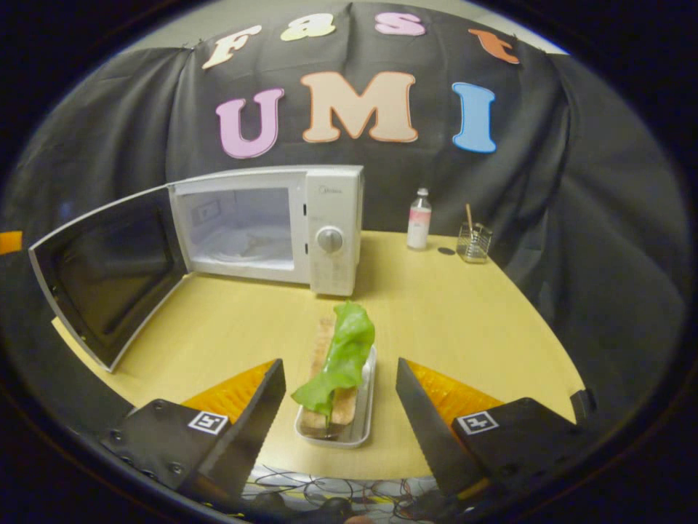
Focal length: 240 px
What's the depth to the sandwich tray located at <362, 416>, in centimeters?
21.2 cm
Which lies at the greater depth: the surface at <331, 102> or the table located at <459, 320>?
The surface at <331, 102>
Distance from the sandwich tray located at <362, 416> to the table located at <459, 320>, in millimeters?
261 mm
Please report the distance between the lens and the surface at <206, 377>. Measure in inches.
9.6 in
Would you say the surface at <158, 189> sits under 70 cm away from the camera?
Yes
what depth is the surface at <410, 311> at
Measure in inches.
15.9 in
